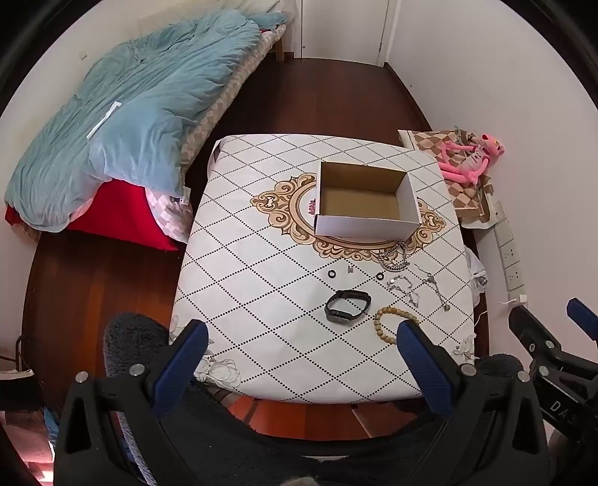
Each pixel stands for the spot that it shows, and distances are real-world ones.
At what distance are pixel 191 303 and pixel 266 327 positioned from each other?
13.9 centimetres

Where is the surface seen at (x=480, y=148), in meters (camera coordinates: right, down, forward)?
(0.742, -0.440, 0.654)

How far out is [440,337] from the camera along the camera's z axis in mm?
342

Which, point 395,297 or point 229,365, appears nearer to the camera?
point 229,365

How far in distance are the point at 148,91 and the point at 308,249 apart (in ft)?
2.003

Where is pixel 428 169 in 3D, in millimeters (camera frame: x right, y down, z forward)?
(328, -220, 497)

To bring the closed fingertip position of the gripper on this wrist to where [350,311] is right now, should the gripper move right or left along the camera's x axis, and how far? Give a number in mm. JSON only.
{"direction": "right", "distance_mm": 82}

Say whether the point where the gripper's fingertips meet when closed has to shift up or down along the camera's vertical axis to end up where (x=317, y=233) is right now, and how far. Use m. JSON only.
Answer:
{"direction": "up", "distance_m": 0.073}

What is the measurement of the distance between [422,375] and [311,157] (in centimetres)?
50.0

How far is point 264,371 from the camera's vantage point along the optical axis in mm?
324

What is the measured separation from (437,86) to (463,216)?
0.959 m

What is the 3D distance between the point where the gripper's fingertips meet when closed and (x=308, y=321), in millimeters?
238

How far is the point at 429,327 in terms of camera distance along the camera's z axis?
34.9 cm

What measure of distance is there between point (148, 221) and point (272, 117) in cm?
106.8

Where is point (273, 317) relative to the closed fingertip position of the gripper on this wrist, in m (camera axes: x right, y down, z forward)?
(-0.045, 0.067, 0.228)

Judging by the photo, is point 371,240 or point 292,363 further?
point 371,240

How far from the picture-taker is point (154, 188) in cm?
43.8

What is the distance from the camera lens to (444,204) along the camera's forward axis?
455mm

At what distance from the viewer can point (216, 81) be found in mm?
570

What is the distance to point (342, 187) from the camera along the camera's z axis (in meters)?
0.458

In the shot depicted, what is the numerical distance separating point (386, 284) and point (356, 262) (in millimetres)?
67

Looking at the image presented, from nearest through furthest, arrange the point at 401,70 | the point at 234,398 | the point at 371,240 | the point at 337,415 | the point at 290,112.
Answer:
the point at 234,398, the point at 371,240, the point at 337,415, the point at 290,112, the point at 401,70

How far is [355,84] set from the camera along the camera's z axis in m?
1.491

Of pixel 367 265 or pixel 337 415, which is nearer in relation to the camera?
pixel 367 265

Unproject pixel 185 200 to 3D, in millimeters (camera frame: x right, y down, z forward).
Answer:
(-296, -138, 524)

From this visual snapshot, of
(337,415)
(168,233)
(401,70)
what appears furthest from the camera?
(401,70)

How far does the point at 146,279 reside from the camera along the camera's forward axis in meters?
0.839
